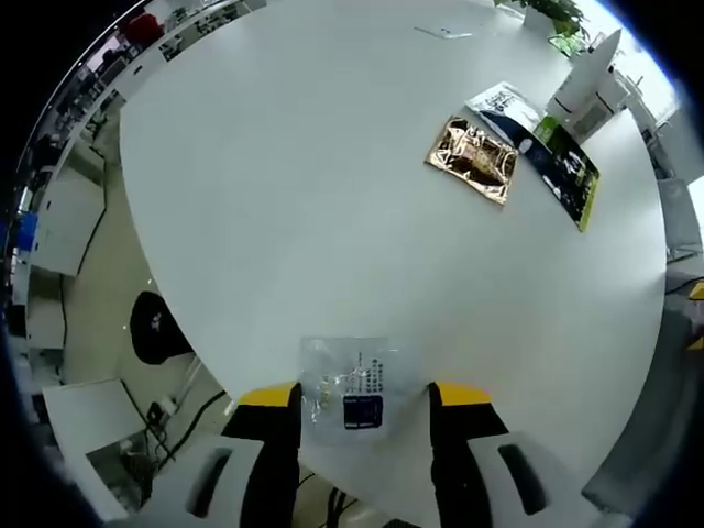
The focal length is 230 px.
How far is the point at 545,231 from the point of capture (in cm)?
12.9

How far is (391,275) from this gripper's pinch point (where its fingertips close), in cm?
5.5

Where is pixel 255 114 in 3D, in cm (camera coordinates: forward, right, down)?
(14.5, -9.0, -13.8)

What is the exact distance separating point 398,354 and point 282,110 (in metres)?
0.198

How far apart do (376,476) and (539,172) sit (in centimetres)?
25.6

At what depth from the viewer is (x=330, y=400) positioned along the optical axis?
0.377ft

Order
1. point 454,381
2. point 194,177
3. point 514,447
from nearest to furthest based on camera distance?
point 514,447
point 454,381
point 194,177

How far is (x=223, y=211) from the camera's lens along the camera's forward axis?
0.432 ft

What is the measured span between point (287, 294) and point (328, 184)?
0.230 feet

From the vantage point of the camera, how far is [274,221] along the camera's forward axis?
0.427ft

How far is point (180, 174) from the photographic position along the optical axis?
13.8 centimetres

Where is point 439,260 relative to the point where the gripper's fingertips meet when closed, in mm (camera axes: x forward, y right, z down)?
(2, 46, -61)

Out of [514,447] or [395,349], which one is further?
[395,349]

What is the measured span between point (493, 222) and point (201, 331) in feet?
0.652

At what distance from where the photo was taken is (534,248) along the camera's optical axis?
12.7 cm

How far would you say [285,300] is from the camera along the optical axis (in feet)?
0.404

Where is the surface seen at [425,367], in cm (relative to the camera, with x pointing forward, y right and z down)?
(11.6, 3.4, 4.9)

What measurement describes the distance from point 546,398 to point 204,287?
0.811 feet

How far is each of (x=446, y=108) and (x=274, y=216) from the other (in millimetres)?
160

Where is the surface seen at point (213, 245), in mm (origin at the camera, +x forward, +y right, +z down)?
(128, -97, -21)

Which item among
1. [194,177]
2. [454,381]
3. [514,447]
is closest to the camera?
[514,447]

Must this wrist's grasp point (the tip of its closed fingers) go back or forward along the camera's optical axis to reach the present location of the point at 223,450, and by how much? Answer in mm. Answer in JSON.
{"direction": "back", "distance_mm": 75}

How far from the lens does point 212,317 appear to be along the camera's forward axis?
0.399ft

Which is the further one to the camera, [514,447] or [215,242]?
[215,242]

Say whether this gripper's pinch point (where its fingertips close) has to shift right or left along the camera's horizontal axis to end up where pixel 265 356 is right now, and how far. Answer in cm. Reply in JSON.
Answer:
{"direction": "left", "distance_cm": 5.2}

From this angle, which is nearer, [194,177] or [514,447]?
[514,447]

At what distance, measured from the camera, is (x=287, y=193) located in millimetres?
133
